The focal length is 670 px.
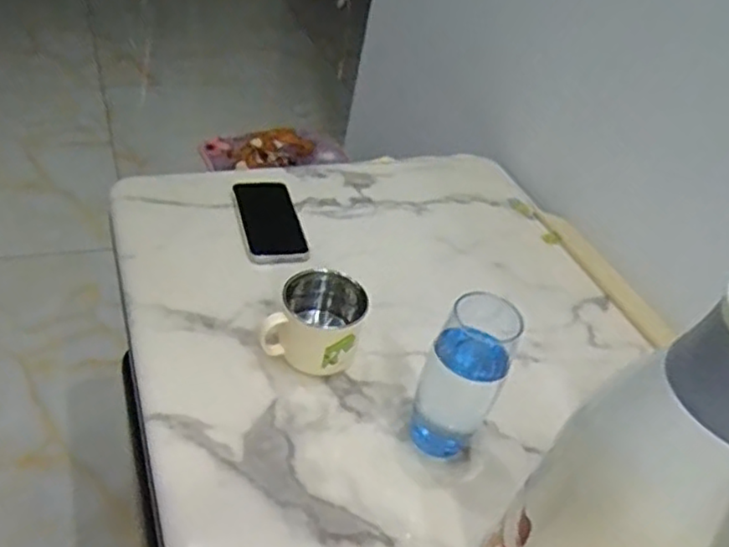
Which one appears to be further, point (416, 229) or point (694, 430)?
point (416, 229)

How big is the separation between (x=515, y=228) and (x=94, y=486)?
73.9 cm

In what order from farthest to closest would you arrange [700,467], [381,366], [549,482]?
1. [381,366]
2. [549,482]
3. [700,467]

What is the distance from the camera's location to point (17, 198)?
60.36 inches

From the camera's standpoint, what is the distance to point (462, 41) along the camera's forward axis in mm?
1557

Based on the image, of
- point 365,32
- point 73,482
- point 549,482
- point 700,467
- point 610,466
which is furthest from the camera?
point 365,32

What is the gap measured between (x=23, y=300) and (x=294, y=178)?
720 millimetres

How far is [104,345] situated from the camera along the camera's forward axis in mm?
1220

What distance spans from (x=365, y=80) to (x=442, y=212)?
2.676 feet

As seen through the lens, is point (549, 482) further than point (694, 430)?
Yes

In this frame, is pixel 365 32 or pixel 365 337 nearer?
pixel 365 337

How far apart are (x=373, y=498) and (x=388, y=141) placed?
1.242m

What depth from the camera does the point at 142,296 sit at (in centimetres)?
72.0

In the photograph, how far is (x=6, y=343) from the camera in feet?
3.983

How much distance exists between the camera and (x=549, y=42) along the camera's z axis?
1.546 meters

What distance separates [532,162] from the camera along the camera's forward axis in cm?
107.4

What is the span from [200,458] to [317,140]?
0.946 m

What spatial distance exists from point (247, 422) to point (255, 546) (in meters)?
0.117

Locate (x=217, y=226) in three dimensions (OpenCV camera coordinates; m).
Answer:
(-0.180, -0.057, 0.805)

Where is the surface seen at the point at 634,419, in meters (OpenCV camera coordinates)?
(0.153, 0.083, 0.402)

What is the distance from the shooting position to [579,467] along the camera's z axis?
44.2 cm

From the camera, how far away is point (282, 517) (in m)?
0.546

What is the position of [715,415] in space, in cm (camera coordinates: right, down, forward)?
(17.7, 7.3, 36.2)
